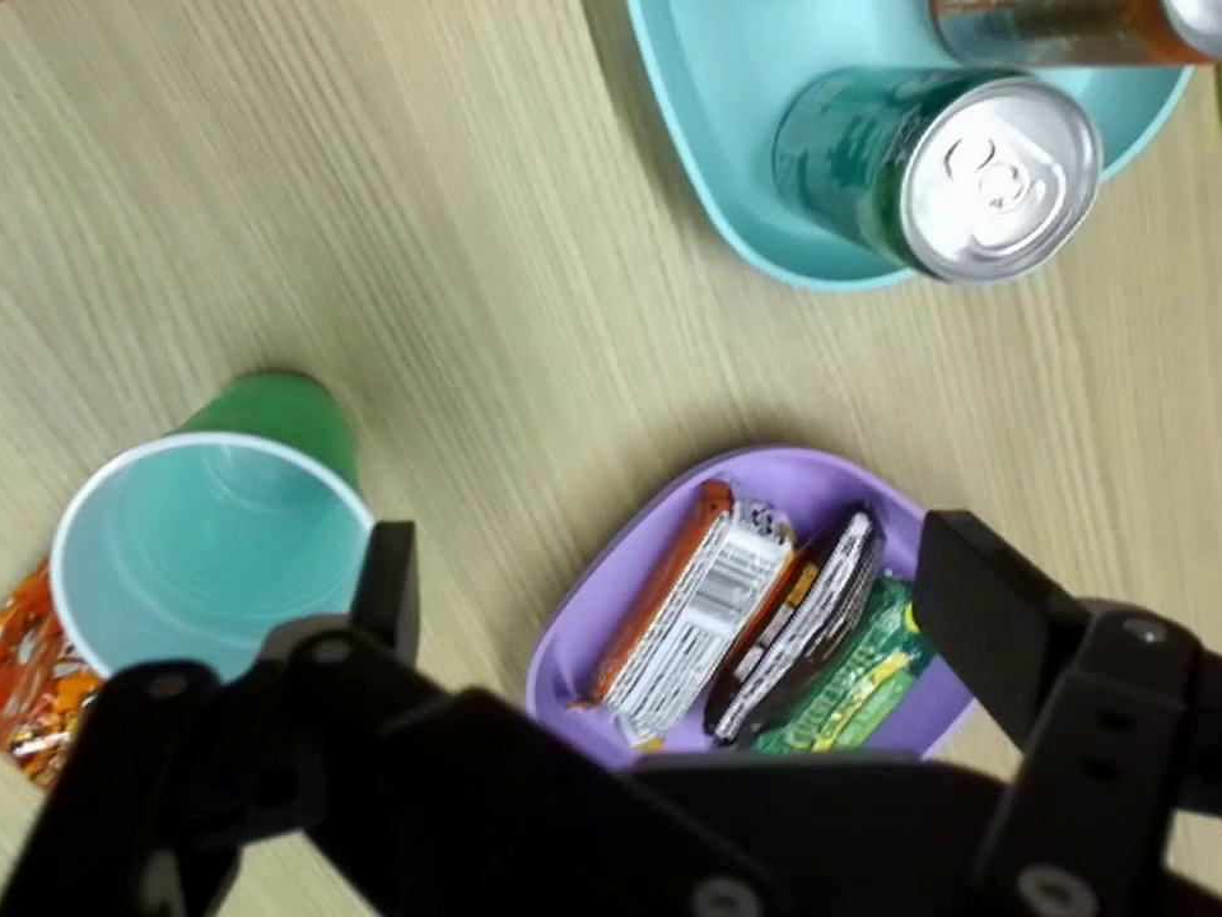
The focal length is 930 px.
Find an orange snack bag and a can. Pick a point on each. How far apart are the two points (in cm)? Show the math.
Orange snack bag: at (23, 689), depth: about 35.1 cm
Can: at (934, 161), depth: about 24.6 cm
Difference across the image: about 33.8 cm
Depth difference = 35.1 - 24.6 = 10.5 cm
Distance = sqrt(difference across the image^2 + depth difference^2) = sqrt(33.8^2 + 10.5^2) = 35.4 cm
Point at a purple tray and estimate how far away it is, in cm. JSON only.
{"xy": [810, 482], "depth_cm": 39.2}
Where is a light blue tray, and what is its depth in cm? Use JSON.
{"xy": [736, 52], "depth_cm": 33.0}
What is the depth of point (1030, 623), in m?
0.125
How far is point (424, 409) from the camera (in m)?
0.369
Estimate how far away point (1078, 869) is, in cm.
7.1
